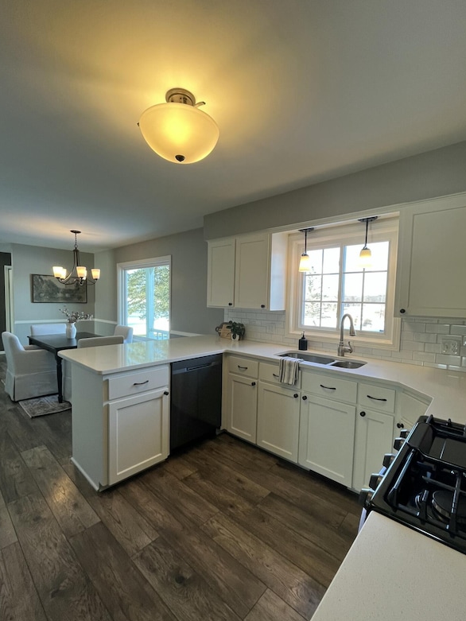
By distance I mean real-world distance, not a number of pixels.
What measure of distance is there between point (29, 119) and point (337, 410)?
8.84 feet

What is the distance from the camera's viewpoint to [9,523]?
1.64 m

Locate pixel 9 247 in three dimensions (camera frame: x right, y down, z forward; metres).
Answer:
(-4.62, -1.29, 5.86)

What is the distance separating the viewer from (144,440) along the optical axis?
2104mm

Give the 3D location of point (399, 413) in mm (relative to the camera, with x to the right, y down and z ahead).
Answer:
(1052, 651, 1727)

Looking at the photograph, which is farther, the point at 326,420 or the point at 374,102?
the point at 326,420

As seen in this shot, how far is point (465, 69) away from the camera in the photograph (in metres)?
1.25

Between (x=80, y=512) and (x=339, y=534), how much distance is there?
162 cm

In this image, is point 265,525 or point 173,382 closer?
point 265,525

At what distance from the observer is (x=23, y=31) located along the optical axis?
1126 millimetres

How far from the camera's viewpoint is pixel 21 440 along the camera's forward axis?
8.54ft

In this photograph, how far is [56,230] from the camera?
4399mm

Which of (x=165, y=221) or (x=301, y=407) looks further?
(x=165, y=221)

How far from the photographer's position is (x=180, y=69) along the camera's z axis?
1279 mm

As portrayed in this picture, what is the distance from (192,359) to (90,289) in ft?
17.2

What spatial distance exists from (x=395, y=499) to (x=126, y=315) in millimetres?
5508

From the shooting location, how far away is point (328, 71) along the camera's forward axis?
4.17 ft

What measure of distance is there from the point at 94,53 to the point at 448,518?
6.49 feet

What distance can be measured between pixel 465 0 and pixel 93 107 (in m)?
1.63

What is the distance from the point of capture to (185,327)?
422cm

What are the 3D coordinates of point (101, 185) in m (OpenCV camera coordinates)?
(-1.20, -1.13, 2.59)

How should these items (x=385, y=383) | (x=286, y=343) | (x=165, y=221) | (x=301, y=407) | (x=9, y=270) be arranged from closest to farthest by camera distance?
(x=385, y=383)
(x=301, y=407)
(x=286, y=343)
(x=165, y=221)
(x=9, y=270)

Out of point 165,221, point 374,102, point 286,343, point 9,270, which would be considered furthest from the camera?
point 9,270
